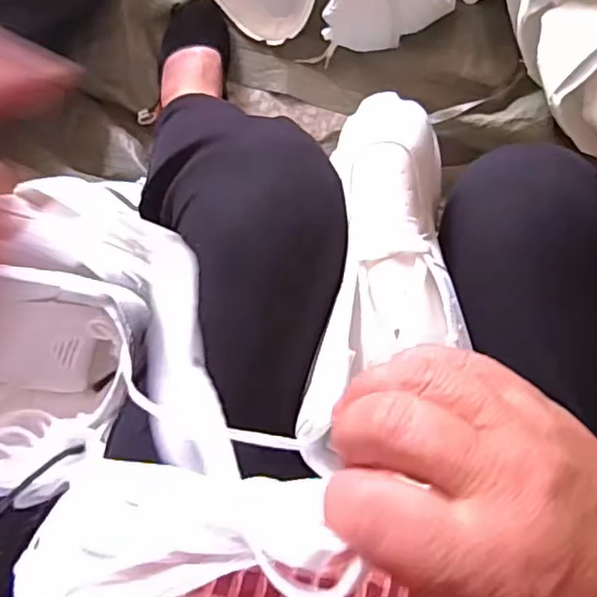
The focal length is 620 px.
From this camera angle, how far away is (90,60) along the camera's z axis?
2.644 ft

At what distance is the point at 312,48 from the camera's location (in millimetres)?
804

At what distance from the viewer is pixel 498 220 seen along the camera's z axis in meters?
0.372

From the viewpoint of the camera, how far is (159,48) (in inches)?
31.93

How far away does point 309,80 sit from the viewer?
817mm

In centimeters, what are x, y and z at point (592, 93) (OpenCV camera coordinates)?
(34.1, -24.0, 64.8)

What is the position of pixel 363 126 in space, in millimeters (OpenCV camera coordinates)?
(44, -113, 380)

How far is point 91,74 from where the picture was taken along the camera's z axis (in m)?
0.812

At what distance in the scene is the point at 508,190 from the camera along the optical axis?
37.2 cm

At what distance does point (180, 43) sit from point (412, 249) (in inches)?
23.42

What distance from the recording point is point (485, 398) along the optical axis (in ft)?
0.696

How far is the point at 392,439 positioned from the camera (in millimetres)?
200

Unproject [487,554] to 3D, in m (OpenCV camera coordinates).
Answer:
(0.057, 0.071, 0.189)
